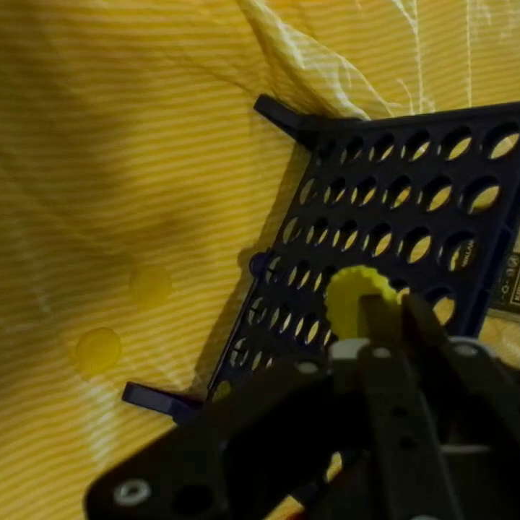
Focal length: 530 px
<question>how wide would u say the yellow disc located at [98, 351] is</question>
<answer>3.2 centimeters</answer>
